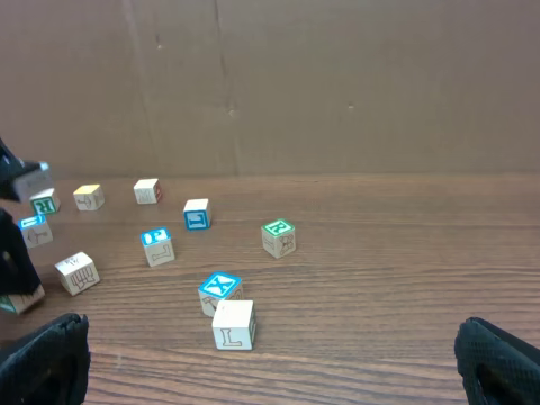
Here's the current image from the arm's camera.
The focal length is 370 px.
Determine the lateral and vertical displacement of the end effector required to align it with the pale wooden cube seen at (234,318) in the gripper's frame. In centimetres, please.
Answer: It's 4.1 centimetres left and 14.2 centimetres down in the gripper's frame.
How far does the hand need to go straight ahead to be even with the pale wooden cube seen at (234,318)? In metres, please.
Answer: Roughly 0.161 metres.
